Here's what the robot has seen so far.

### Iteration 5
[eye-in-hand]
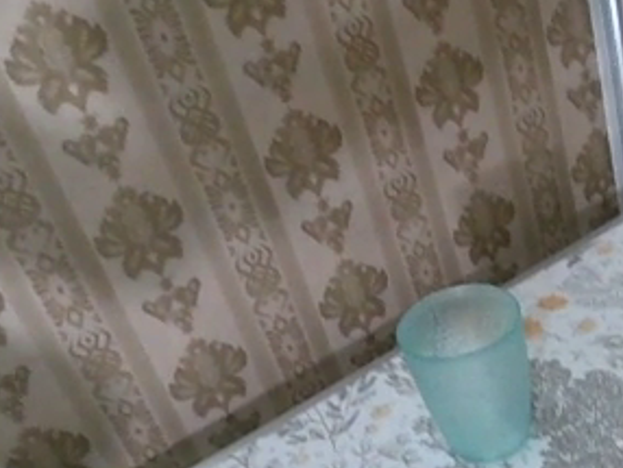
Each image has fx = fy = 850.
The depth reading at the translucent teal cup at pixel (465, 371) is 48.5 centimetres.
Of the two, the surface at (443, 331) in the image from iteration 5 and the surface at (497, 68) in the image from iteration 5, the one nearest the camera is the surface at (443, 331) in the image from iteration 5.

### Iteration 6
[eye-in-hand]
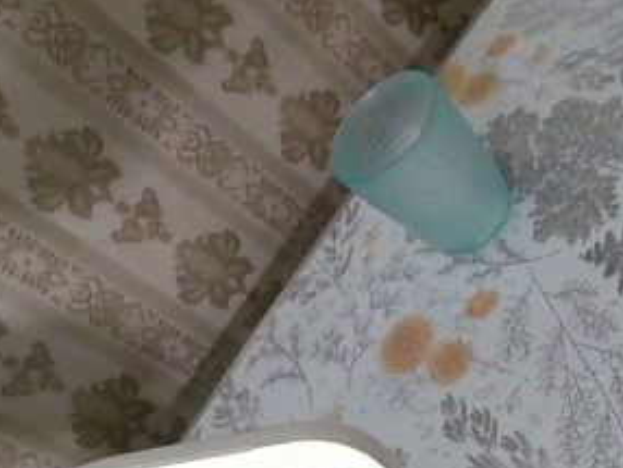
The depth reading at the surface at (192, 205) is 68.0 centimetres.
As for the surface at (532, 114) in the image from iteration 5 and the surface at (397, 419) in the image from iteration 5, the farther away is the surface at (532, 114) in the image from iteration 5.
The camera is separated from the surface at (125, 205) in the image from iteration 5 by 63.6 centimetres.
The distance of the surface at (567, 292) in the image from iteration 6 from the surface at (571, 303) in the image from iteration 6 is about 0.9 centimetres.
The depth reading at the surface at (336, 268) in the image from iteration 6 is 61.1 centimetres.
